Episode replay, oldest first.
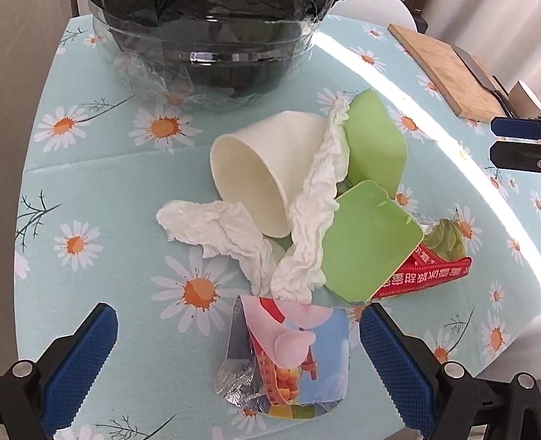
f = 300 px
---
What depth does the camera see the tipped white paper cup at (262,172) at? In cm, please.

19.3

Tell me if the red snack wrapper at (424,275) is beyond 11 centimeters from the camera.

yes

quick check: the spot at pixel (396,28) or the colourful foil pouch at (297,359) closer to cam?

colourful foil pouch at (297,359)

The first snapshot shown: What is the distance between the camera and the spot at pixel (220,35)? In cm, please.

18.1

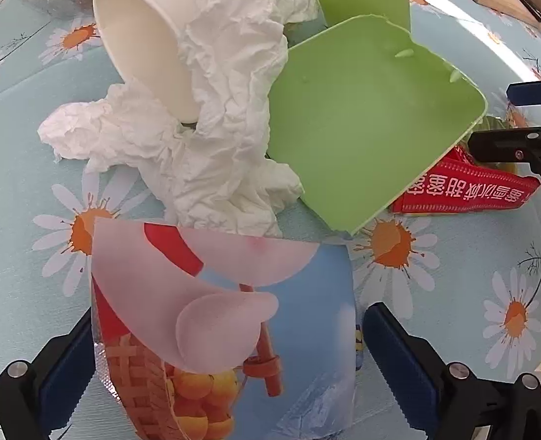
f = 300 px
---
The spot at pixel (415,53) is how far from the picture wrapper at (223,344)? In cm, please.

13.6

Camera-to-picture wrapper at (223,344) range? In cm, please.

7.8

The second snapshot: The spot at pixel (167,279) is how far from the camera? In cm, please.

7.9

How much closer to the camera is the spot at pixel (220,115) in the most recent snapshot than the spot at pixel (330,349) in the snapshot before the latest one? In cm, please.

9.9

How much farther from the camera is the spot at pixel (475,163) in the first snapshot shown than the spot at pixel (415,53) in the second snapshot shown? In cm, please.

26.7

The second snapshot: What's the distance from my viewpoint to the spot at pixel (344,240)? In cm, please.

12.7

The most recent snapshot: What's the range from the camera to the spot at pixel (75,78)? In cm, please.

14.1

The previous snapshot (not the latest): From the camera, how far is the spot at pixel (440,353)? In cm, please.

23.2

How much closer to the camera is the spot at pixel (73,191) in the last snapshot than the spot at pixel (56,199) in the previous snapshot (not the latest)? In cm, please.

8.4

